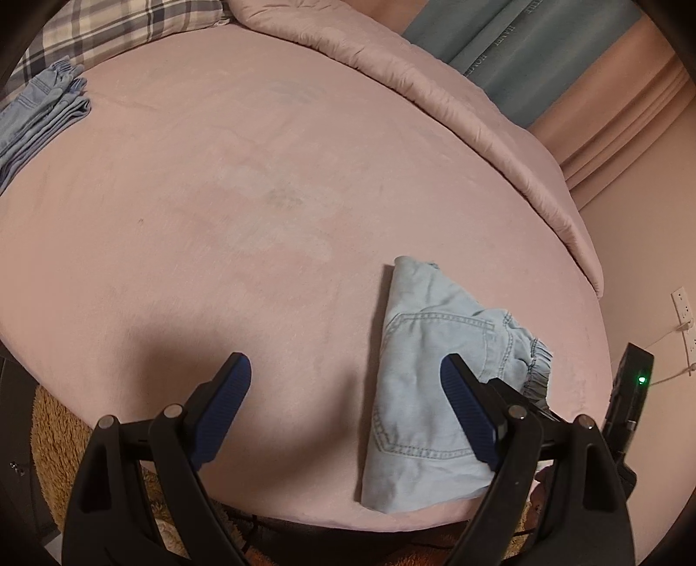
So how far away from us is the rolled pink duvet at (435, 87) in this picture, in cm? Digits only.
49.9
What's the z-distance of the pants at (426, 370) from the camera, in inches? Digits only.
6.7
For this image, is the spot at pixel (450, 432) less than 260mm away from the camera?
yes
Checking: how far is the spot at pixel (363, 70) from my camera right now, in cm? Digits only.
49.0
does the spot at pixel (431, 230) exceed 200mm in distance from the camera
yes
